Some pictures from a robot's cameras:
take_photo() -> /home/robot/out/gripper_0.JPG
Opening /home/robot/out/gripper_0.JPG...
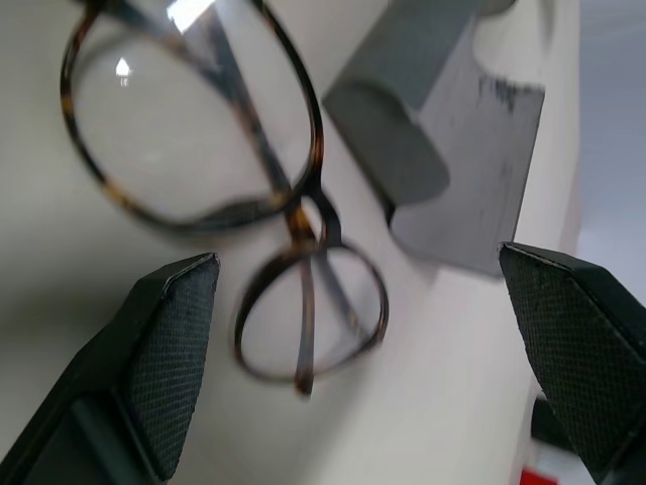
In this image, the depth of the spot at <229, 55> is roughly 4.1 inches.
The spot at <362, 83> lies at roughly 4.7 inches from the camera.
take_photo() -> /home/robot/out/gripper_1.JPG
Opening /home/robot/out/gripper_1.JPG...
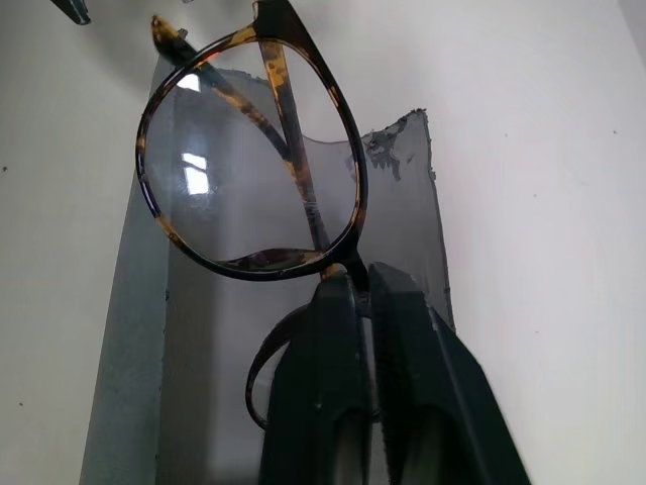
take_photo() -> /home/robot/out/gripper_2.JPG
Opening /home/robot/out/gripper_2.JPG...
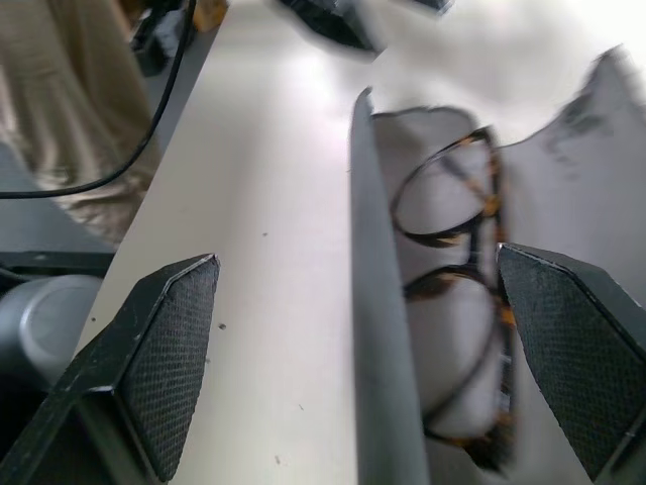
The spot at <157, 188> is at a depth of 8.0 inches.
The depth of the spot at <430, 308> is 5.8 inches.
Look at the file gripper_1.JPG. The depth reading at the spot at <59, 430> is 4.5 inches.
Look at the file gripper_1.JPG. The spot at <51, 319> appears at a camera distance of 4.8 inches.
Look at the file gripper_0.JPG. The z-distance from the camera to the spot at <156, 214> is 3.6 inches.
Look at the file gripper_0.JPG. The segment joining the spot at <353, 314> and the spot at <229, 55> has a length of 3.9 inches.
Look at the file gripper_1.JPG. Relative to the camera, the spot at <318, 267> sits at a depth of 4.1 inches.
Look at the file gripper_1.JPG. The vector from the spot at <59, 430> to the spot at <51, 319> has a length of 1.3 inches.
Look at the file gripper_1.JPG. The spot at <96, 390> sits 4.7 inches from the camera.
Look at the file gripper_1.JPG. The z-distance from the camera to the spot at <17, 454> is 4.3 inches.
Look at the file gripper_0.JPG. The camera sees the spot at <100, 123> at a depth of 3.2 inches.
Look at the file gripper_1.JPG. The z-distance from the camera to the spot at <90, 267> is 5.1 inches.
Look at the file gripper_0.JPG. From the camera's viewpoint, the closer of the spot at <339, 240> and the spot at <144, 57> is the spot at <144, 57>.
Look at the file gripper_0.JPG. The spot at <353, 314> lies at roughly 6.0 inches from the camera.
